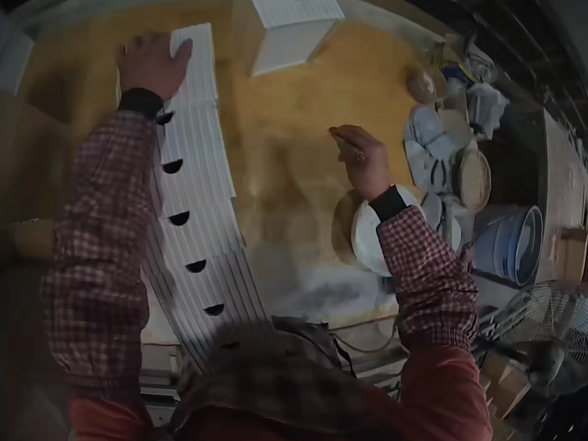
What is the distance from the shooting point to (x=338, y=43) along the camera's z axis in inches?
19.52

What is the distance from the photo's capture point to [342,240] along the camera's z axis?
21.63 inches

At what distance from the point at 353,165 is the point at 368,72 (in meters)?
0.352

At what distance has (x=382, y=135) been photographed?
0.539 m

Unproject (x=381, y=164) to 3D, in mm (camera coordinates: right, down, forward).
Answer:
(117, -76, 322)

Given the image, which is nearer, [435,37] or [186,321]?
[186,321]

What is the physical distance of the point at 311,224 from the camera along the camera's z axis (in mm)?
522

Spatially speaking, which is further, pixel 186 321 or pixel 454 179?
pixel 454 179

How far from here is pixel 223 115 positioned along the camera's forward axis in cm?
45.7

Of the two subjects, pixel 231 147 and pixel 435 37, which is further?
pixel 435 37

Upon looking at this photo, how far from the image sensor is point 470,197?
23.42 inches

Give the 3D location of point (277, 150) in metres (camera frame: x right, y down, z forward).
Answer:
(-0.033, -0.137, 0.487)

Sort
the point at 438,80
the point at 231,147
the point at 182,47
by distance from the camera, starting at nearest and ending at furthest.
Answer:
the point at 182,47
the point at 231,147
the point at 438,80

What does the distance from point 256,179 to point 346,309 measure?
1.207 feet

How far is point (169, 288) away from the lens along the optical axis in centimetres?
29.0

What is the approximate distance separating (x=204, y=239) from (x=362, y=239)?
13.11 inches

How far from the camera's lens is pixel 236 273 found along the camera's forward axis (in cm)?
31.4

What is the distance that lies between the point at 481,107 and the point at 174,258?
76.1cm

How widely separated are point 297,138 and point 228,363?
423mm

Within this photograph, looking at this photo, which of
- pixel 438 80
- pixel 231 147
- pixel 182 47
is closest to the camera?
pixel 182 47

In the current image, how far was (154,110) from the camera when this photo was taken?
24.3 cm

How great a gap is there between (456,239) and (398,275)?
47.1 centimetres

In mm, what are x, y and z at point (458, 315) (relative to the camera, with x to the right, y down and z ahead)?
(209, 124, 259)
